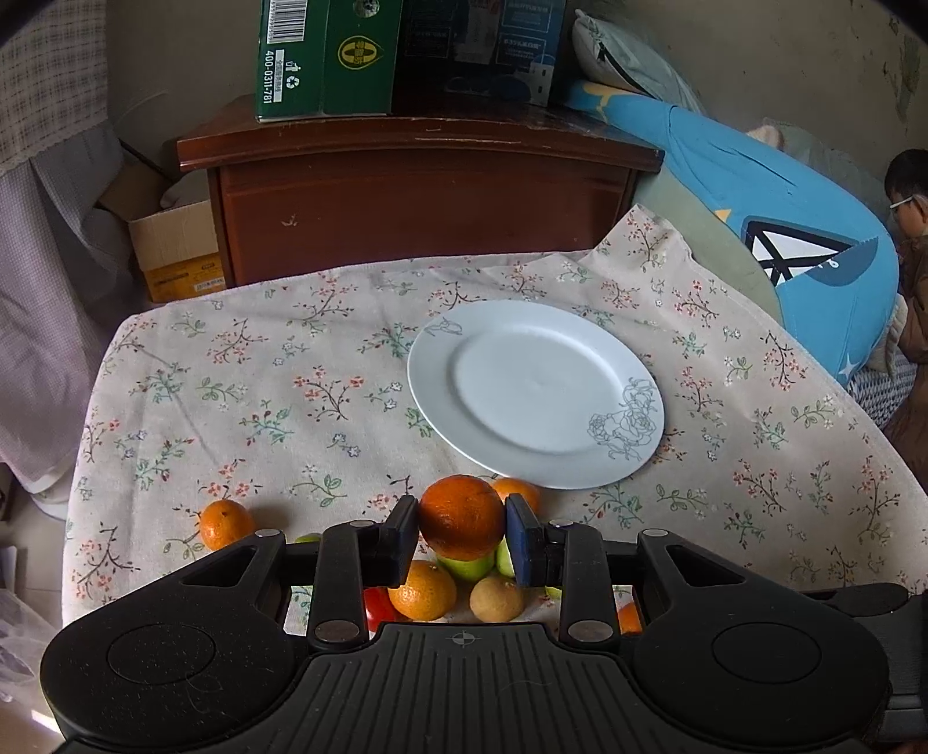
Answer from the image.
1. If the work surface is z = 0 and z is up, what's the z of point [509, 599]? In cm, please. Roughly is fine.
2
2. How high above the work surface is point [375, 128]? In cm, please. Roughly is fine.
16
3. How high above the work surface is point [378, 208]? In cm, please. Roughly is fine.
7
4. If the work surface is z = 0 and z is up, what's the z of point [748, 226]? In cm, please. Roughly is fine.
14
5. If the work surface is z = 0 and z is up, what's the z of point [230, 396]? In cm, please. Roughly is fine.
0
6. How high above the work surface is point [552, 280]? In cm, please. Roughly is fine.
0
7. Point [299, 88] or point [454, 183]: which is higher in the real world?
point [299, 88]
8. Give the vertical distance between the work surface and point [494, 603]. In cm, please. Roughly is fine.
2
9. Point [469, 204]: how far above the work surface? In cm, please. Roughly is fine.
7
